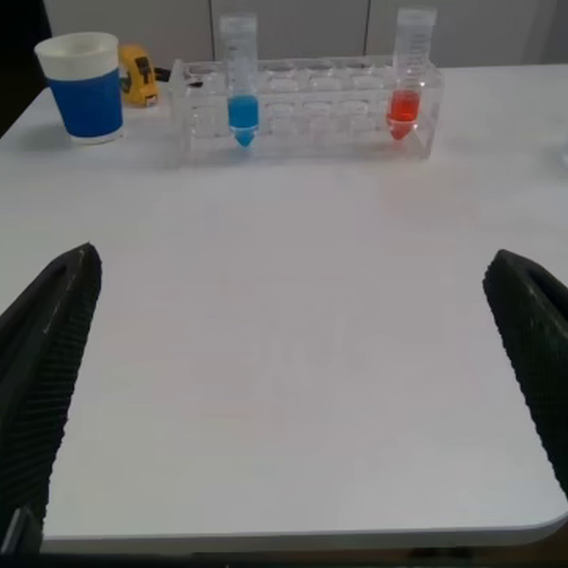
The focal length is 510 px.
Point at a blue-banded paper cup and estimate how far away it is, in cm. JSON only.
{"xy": [76, 56], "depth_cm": 45.9}
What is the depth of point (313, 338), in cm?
30.1
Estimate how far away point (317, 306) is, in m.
0.322
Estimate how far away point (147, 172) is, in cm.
46.8
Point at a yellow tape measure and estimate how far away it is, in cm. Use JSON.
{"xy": [139, 92], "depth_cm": 58.6}
